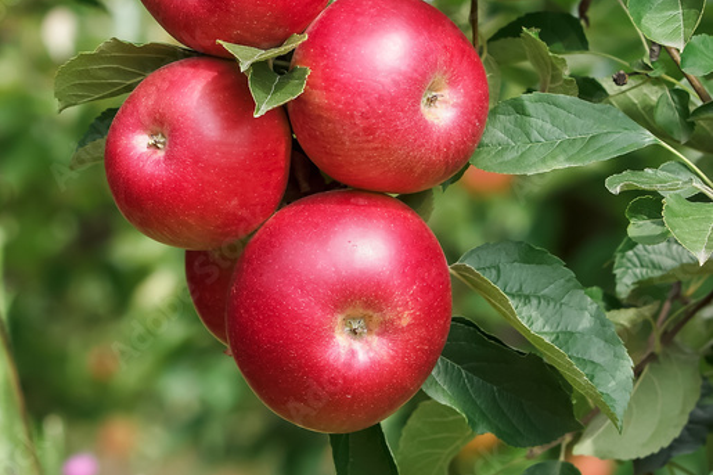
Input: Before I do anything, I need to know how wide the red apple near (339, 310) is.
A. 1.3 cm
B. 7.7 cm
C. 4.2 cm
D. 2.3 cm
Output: B. 7.7 cm
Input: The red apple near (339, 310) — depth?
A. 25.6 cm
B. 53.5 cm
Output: B. 53.5 cm
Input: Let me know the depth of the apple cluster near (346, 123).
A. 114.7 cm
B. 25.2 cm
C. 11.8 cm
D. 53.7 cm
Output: D. 53.7 cm
